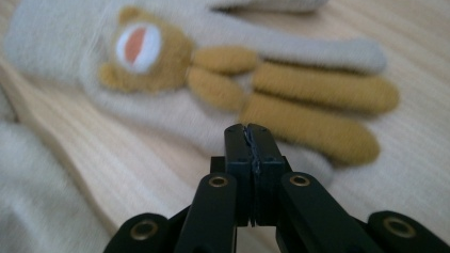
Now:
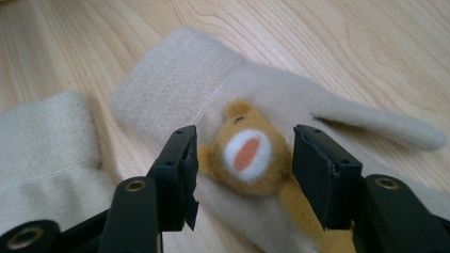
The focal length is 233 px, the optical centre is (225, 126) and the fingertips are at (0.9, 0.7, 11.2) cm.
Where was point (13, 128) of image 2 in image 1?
out of view
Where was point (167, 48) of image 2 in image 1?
out of view
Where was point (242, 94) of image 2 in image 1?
[133, 4]
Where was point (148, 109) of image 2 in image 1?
[42, 45]
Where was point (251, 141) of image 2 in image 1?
[137, 30]
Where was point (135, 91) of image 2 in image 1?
[24, 32]
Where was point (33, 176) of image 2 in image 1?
out of view
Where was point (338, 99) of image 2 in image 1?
out of view
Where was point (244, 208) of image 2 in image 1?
[160, 107]
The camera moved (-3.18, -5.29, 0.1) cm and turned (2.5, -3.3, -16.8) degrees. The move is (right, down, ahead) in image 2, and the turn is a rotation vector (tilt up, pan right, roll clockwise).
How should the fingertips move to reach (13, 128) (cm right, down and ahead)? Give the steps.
In image 1: out of view, so can't triangulate
Depth by eye ≈ 13.2 cm
Right of the camera ≈ -12.2 cm
Down from the camera ≈ 0.1 cm
Offset = (right, down, depth) - fingertips = (-12.2, 0.1, 13.2) - (0.9, 0.7, 11.2) = (-13.1, -0.6, 2.0) cm
Between the fingers? no
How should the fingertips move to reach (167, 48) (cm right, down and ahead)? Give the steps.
In image 1: out of view, so can't triangulate
Depth by eye ≈ 14.0 cm
Right of the camera = (x - centre x) * depth / focal length = (167 - 225) * 14.0 / 233 = -3.5 cm
Down from the camera = (y - centre y) * depth / focal length = (48 - 126) * 14.0 / 233 = -4.7 cm
Offset = (right, down, depth) - fingertips = (-3.5, -4.7, 14.0) - (0.9, 0.7, 11.2) = (-4.4, -5.4, 2.8) cm
Between the fingers? no
